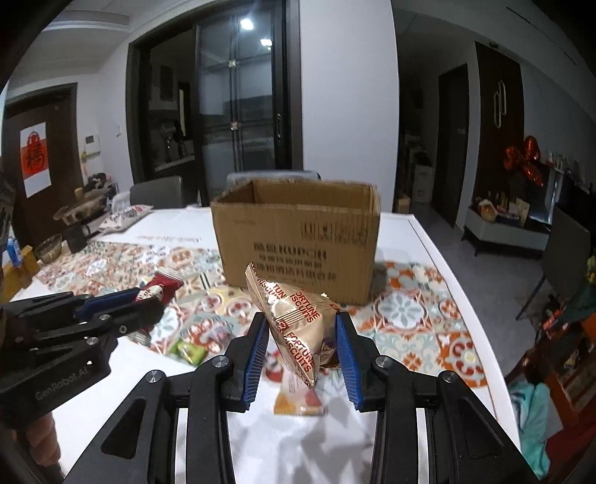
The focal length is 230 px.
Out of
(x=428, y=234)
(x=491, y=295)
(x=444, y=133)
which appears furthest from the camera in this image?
(x=444, y=133)

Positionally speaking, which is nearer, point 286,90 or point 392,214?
point 392,214

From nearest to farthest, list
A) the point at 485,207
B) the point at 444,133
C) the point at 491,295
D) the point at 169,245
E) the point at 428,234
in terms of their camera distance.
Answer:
the point at 169,245 → the point at 491,295 → the point at 485,207 → the point at 428,234 → the point at 444,133

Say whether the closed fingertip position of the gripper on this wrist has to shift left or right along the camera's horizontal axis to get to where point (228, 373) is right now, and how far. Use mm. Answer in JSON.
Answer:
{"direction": "left", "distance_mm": 26}

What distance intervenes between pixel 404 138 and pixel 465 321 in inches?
151.79

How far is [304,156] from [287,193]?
41.92 inches

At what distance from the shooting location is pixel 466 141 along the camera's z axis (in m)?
1.856

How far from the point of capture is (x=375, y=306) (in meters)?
0.331

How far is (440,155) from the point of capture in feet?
8.646

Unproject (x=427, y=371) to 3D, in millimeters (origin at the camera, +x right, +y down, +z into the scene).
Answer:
(153, 140, 224)

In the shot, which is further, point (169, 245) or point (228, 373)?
point (169, 245)

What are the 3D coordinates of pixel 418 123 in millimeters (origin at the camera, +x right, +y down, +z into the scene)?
(1899, -2168, 2918)

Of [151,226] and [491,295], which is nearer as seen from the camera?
[151,226]

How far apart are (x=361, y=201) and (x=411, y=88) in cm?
392.0

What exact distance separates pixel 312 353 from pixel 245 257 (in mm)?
259

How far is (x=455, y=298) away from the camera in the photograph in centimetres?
32.9

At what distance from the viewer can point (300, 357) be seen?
0.300ft

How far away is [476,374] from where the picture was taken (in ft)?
0.661

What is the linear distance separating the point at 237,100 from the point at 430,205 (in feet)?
9.923

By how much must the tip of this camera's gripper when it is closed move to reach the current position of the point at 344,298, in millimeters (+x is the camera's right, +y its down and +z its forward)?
(62, 24, 200)

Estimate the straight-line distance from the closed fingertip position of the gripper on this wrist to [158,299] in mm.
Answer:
99

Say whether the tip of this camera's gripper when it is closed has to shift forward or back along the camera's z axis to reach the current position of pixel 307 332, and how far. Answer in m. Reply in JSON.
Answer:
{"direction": "back", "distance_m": 0.028}

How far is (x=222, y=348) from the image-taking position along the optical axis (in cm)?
26.8

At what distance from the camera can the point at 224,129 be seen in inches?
55.89

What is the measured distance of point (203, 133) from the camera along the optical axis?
1445mm

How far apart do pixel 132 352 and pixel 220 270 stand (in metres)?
0.231

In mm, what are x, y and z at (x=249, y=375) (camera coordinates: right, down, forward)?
(-18, 42, 72)
